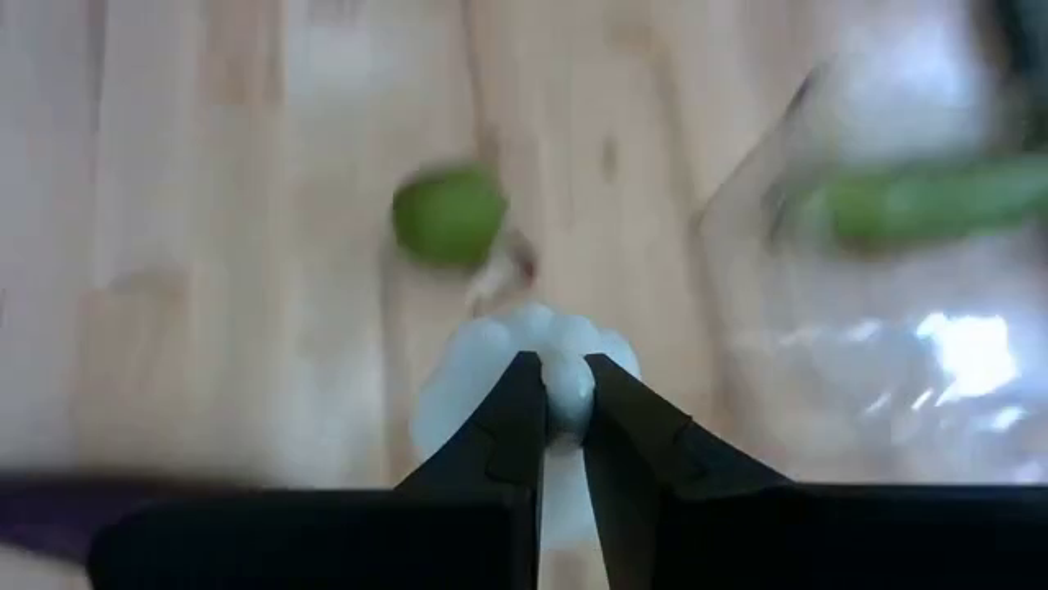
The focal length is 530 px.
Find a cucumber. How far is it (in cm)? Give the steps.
Position in the image: (914, 204)
Endpoints: (929, 166), (936, 238)
Size in the image = sqrt((936 - 929)^2 + (238 - 166)^2) = 72 px
Physical size: about 3.9 cm
Distance from the camera = focal length * physical size / size in the image = 530 * 3.9 / 72 = 28.7 cm
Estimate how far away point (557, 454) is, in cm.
10.3
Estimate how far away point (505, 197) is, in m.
0.280
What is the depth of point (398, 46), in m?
0.291
